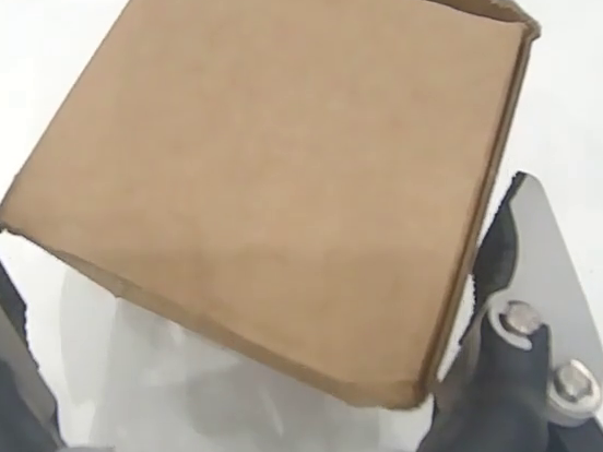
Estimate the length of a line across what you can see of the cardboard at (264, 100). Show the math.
True size: about 7.9 cm
Opposite edges: (110, 30), (485, 202)
Size in the image = sqrt((485 - 110)^2 + (202 - 30)^2) = 413 px
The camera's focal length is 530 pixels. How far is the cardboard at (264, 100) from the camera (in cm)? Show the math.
Distance = focal length * true size / size in the image = 530 * 7.9 / 413 = 10.1 cm
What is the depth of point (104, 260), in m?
0.09
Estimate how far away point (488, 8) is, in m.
0.11
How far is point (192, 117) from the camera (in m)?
0.10
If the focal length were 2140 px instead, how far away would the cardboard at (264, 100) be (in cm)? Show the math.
Distance = focal length * true size / size in the image = 2140 * 7.9 / 413 = 40.9 cm
